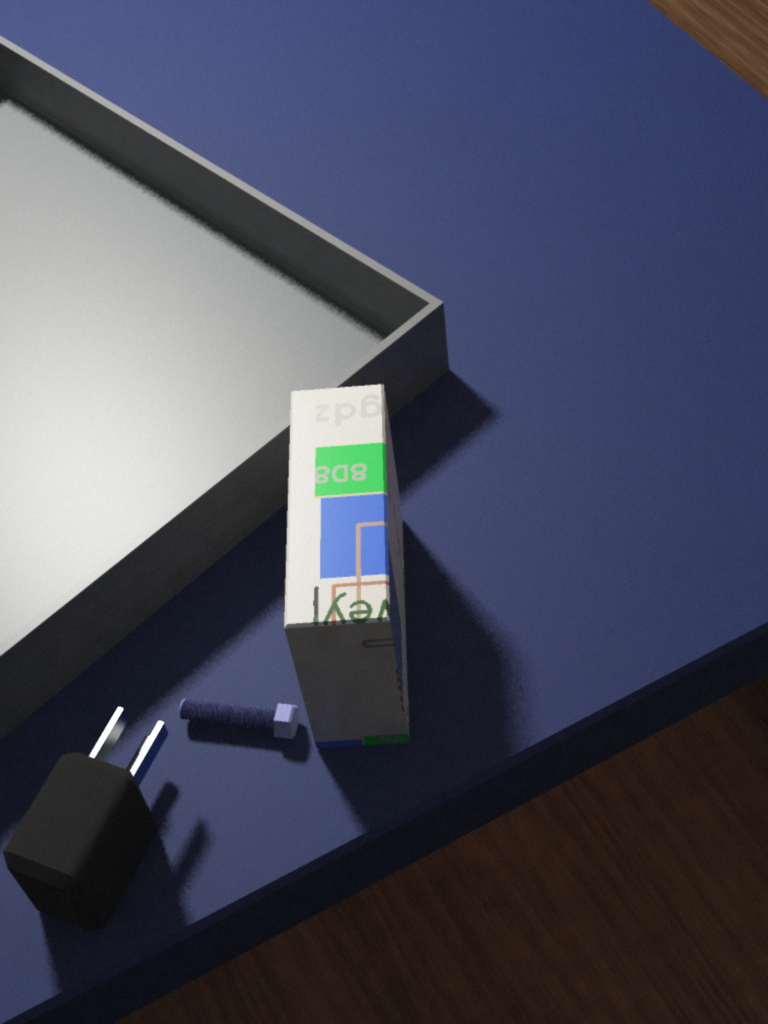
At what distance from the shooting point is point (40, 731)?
1.378 ft

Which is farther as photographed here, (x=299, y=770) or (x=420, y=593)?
(x=420, y=593)

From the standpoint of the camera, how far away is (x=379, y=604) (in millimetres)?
360

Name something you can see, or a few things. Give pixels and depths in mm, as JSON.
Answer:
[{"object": "bolt", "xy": [244, 716], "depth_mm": 409}]

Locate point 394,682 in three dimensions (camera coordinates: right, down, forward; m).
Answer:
(0.003, 0.045, 0.380)

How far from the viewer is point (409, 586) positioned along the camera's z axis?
1.442 ft

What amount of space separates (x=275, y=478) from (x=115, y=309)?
4.53 inches

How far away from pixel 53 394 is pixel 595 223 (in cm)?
20.7

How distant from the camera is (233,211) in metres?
0.53

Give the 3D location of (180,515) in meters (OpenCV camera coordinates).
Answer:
(-0.060, 0.001, 0.426)

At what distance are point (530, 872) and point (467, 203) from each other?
662mm

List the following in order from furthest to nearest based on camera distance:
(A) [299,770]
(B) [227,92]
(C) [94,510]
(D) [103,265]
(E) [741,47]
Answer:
(E) [741,47]
(B) [227,92]
(D) [103,265]
(C) [94,510]
(A) [299,770]

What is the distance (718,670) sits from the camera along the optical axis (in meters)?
0.42

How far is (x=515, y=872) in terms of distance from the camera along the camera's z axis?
107.9cm

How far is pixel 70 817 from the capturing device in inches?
14.35

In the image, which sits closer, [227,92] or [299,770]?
[299,770]

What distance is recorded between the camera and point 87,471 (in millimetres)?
477

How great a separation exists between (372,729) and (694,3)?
1.821 ft
